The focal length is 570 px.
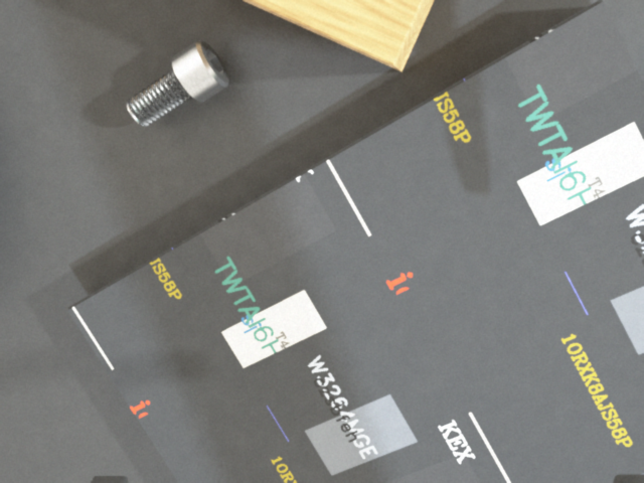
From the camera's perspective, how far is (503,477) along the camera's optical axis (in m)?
0.214

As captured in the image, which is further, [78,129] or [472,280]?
[78,129]

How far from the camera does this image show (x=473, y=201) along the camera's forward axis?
19.2 centimetres

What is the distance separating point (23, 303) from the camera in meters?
0.257

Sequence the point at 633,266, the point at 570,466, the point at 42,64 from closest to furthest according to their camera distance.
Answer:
the point at 633,266 → the point at 570,466 → the point at 42,64

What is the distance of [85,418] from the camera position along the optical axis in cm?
26.6

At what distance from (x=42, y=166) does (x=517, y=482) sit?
22.6 centimetres

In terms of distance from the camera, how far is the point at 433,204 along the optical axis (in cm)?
19.5

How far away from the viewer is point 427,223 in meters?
0.197

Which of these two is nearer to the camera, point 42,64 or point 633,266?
point 633,266

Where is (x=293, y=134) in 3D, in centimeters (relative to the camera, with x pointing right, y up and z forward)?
(-1.1, 4.0, 21.6)

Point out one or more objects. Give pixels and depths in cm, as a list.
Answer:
- book (415, 295): 20.4 cm
- bolt (180, 84): 20.5 cm

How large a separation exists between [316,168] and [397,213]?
0.106ft

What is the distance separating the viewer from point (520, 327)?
0.199 m

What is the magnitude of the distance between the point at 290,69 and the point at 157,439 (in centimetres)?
15.9

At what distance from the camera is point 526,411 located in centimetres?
20.6

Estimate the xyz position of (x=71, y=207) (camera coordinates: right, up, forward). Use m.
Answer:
(-0.105, 0.014, 0.241)
